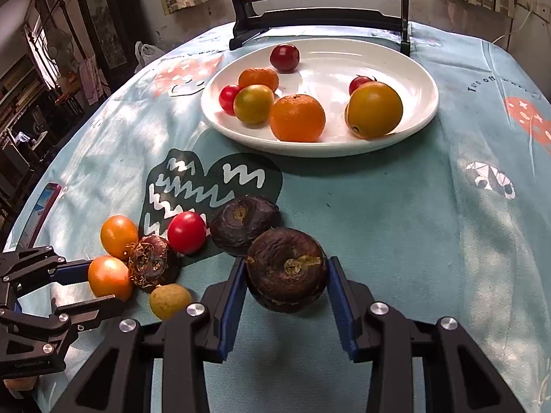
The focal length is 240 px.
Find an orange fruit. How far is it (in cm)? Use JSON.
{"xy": [296, 117], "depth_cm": 17.4}
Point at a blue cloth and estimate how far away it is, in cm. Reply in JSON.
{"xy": [472, 220], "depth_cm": 13.2}
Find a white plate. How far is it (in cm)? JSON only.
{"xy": [325, 73], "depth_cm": 27.8}
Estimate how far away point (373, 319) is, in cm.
7.1
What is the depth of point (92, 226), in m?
0.20
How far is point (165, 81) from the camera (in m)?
0.37
